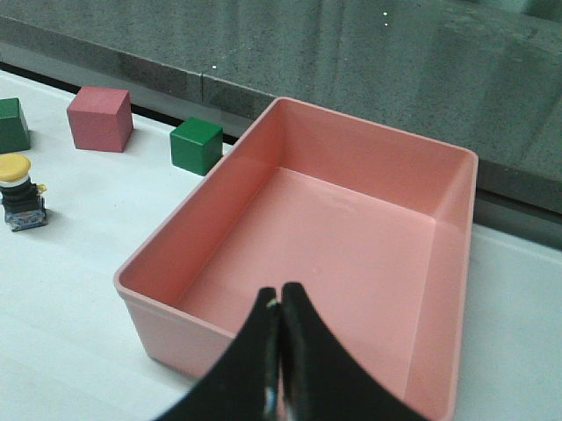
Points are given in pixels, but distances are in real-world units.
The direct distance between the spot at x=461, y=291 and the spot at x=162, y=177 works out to 0.37 metres.
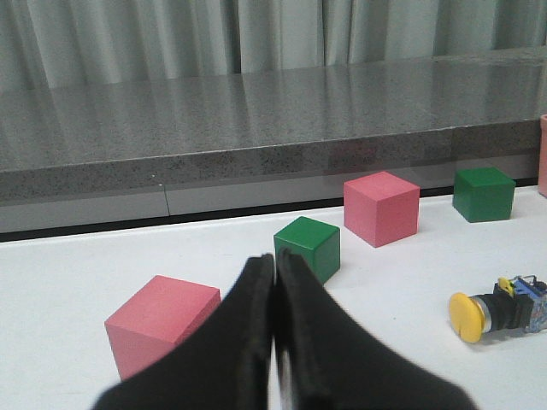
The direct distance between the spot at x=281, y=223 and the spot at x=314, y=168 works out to 0.08 metres.
